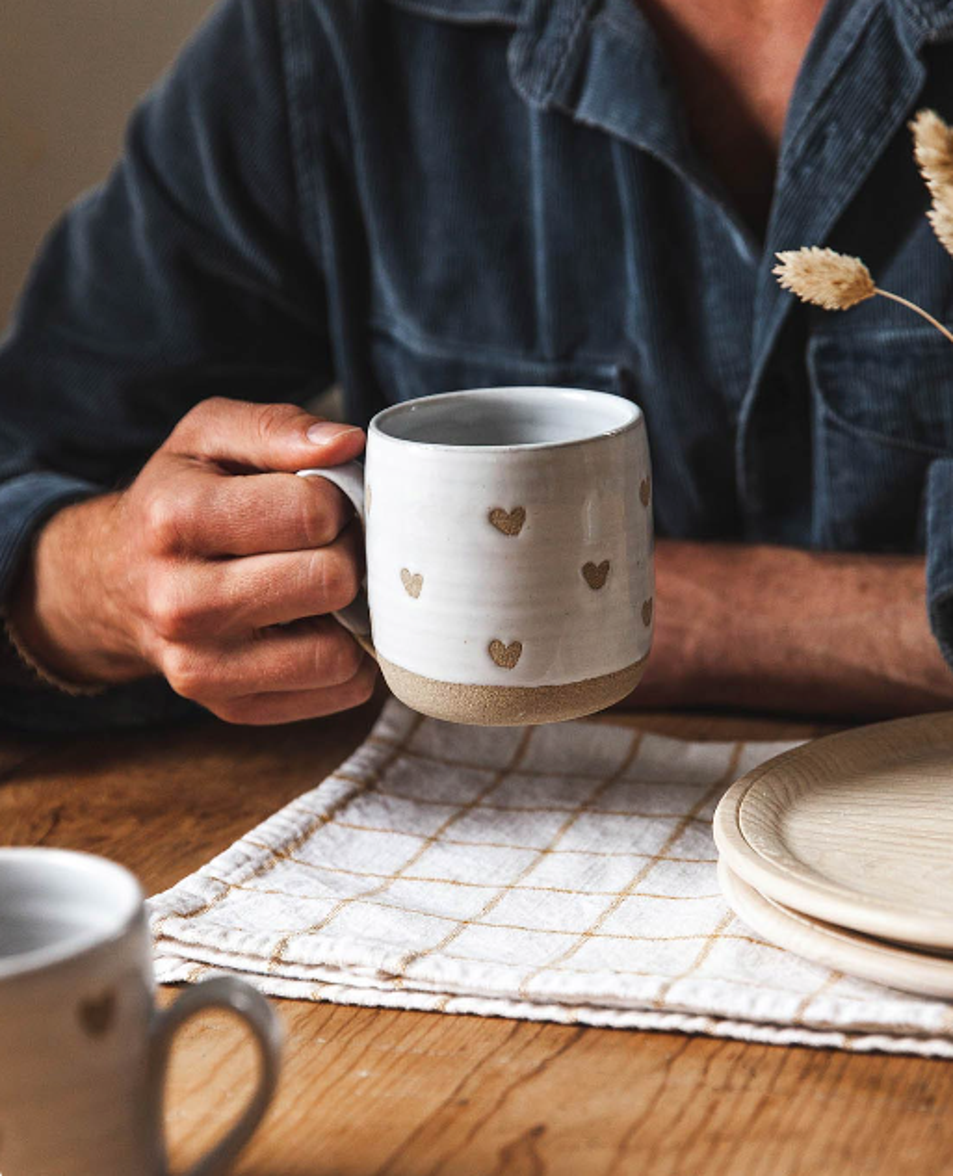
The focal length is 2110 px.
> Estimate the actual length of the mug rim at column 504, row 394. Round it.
9 centimeters
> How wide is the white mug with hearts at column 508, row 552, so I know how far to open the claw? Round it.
9 centimeters
